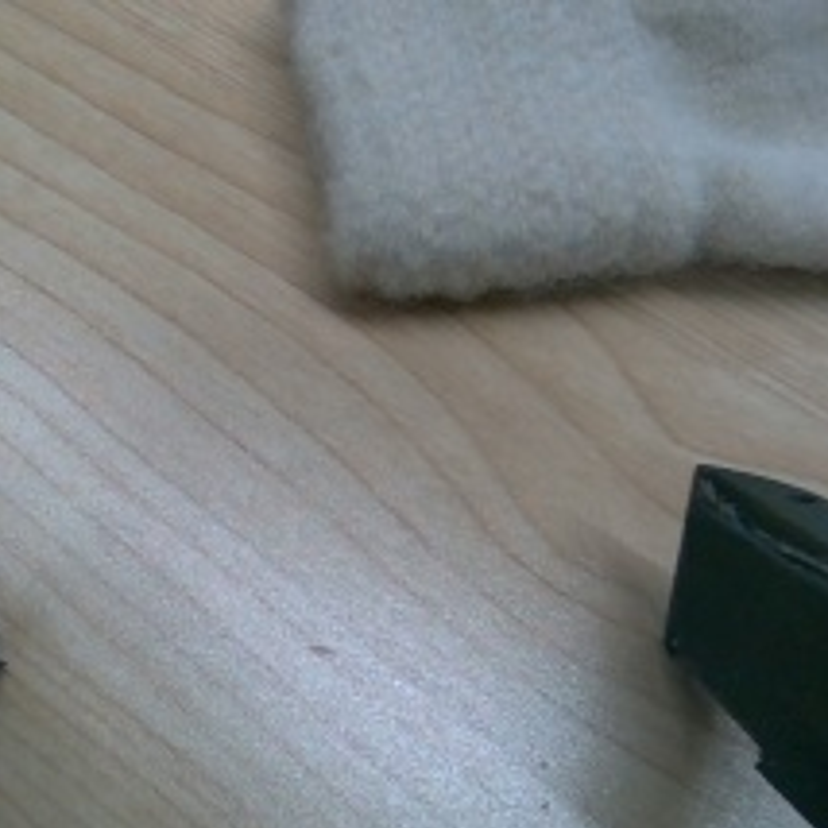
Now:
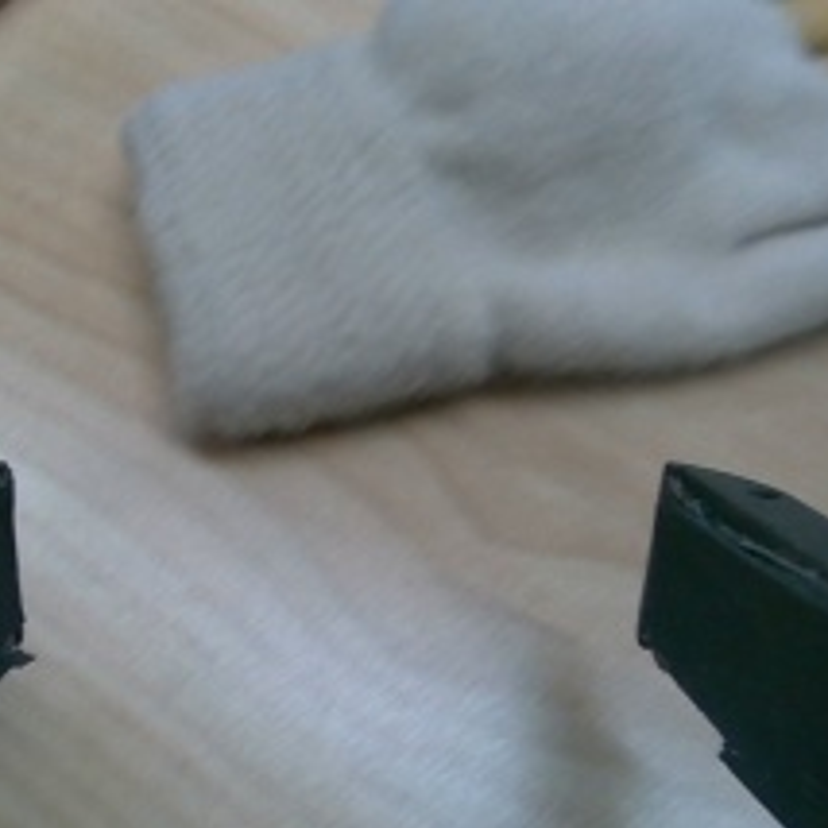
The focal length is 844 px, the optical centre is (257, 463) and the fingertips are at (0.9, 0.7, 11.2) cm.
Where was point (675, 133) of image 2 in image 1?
out of view
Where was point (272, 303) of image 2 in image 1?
[455, 147]
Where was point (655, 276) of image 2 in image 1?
out of view
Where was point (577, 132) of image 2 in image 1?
[810, 0]
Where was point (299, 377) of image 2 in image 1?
[481, 232]
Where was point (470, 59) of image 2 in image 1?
out of view
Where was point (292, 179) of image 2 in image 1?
[483, 13]
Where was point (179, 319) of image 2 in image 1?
[344, 154]
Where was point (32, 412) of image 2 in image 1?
[159, 250]
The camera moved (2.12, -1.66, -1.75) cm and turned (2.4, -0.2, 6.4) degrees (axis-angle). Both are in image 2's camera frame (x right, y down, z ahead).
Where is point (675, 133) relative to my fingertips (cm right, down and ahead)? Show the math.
In image 1: out of view, so can't triangulate
Depth ≈ 14.9 cm
Right of the camera = (x - centre x) * depth / focal length = (675 - 257) * 14.9 / 844 = 7.4 cm
Down from the camera = (y - centre y) * depth / focal length = (133 - 463) * 14.9 / 844 = -5.8 cm
Offset = (right, down, depth) - fingertips = (7.4, -5.8, 14.9) - (0.9, 0.7, 11.2) = (6.5, -6.5, 3.7) cm
Would closing now pinch that exact spot? no
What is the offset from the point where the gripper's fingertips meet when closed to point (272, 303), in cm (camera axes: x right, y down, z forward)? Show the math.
In image 1: (455, 147)
Lens distortion: small
Corrected for the turn = (455, 147) rotated by (-2.4, 0.2, -6.4) degrees = (421, 167)
Shift in x = 421 - 272 = 149 px
Pixels from centre = 421 - 257 = 164 px
Depth = (focal length * move right - pixels from centre * move ahead) / shift = (844 * 2.12 - 164 * (-1.75)) / 149 = (1789.28 - (-287)) / 149 = 2076.28 / 149 = 13.9 cm
Right of the camera = (x - centre x) * depth / focal length = (272 - 257) * 13.9 / 844 = 0.2 cm
Down from the camera = (y - centre y) * depth / focal length = (303 - 463) * 13.9 / 844 = -2.6 cm
Offset = (right, down, depth) - fingertips = (0.2, -2.6, 13.9) - (0.9, 0.7, 11.2) = (-0.7, -3.3, 2.7) cm
Would closing now pinch that exact spot? no
